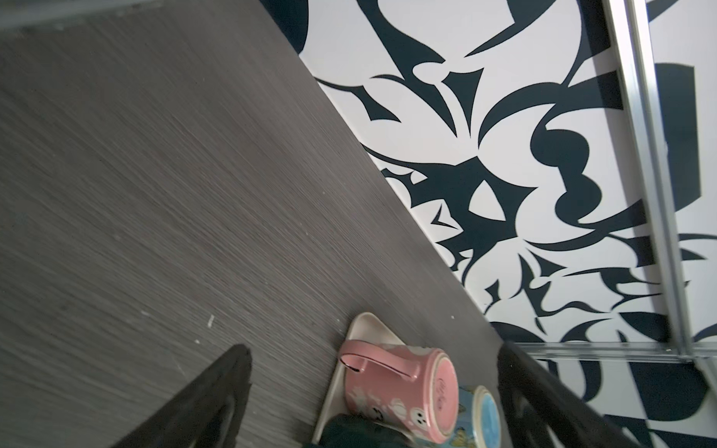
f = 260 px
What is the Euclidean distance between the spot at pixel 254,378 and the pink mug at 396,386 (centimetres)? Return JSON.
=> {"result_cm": 15.1}
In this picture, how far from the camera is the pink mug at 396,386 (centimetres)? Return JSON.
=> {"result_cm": 29.7}
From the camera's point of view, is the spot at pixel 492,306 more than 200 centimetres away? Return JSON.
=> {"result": false}
